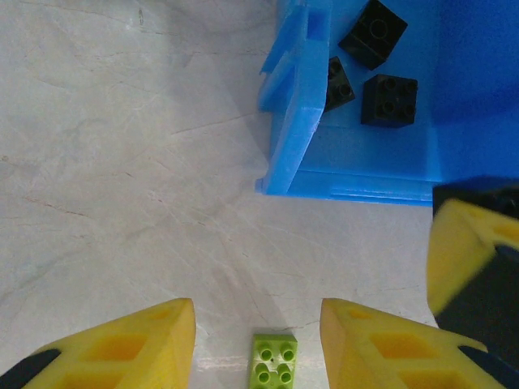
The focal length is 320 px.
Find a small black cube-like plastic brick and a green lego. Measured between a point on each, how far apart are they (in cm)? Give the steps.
Small black cube-like plastic brick: pixel (375, 34), depth ≈ 21.9 cm
Green lego: pixel (274, 352), depth ≈ 22.5 cm
Gap across the image ≈ 23.4 cm
Depth gap = 22.5 - 21.9 = 0.6 cm
Straight-line distance = √(gap across the image² + depth gap²) = √(23.4² + 0.6²) = 23.4 cm
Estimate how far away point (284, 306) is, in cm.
23.6
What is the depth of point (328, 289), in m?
0.24
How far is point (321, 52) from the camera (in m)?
0.12
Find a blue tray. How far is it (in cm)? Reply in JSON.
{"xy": [458, 46], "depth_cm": 22.8}
